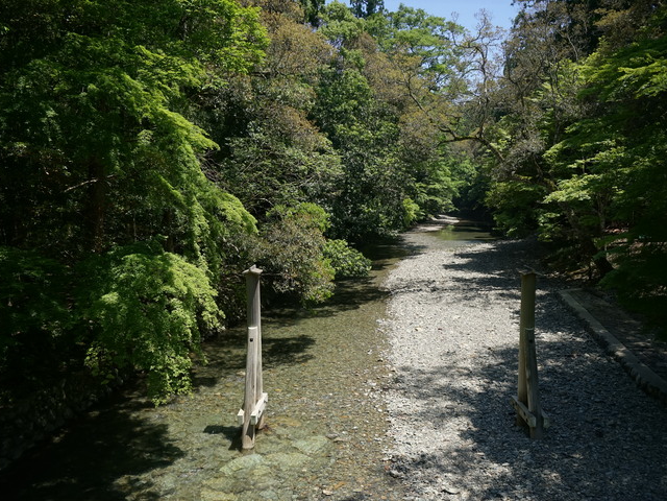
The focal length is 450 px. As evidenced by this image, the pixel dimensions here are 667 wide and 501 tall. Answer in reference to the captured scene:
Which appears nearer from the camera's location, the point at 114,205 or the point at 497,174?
the point at 114,205

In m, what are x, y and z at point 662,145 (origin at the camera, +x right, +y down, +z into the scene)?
(4.95, -1.58, 6.68)

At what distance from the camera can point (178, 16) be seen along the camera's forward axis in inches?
317

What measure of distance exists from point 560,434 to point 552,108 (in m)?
13.4

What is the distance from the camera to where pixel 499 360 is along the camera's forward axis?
942cm

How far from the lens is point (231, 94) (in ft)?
42.5

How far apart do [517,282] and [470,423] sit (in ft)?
37.1

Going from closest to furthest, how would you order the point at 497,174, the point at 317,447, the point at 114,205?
1. the point at 317,447
2. the point at 114,205
3. the point at 497,174

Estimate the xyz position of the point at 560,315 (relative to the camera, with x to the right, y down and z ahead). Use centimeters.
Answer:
(620, 178, 1219)

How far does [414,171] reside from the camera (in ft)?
74.8

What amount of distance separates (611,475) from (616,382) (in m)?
2.95

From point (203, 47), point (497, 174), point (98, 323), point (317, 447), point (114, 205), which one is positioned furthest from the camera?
point (497, 174)

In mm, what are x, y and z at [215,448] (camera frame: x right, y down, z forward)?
(-1757, 2936, 6742)

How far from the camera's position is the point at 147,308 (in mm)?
5447

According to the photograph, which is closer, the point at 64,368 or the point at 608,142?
the point at 64,368

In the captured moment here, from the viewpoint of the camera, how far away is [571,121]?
15.8 metres

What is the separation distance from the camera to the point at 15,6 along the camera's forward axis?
6.31 meters

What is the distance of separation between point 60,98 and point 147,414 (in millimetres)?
5180

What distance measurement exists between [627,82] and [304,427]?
721 centimetres

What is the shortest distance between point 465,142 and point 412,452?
25676 mm

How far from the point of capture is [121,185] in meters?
7.39

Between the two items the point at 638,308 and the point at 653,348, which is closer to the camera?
the point at 638,308

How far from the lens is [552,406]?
23.9ft
